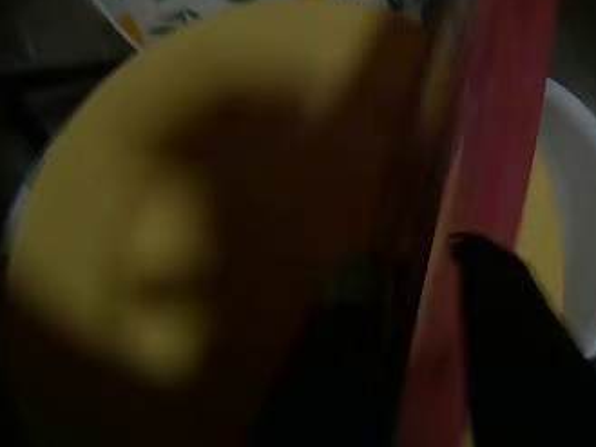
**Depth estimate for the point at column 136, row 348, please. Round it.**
22 centimeters

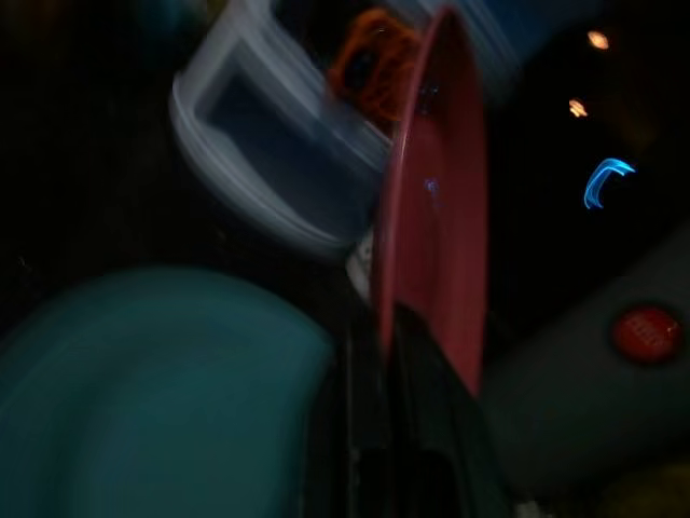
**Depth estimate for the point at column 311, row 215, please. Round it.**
42 centimeters

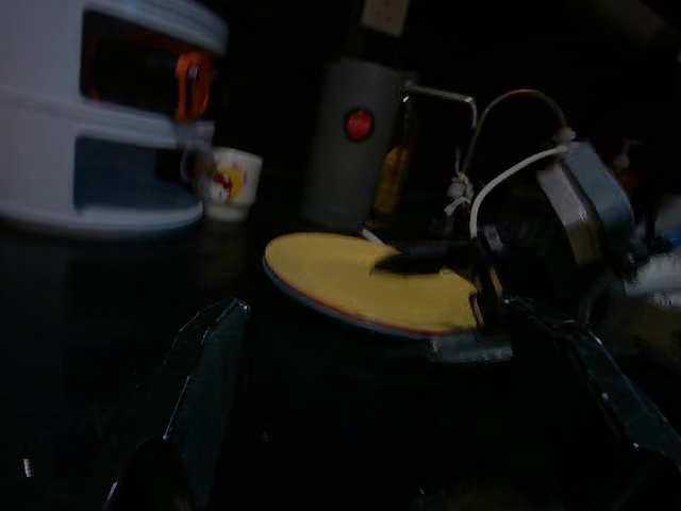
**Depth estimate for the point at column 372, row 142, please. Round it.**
64 centimeters

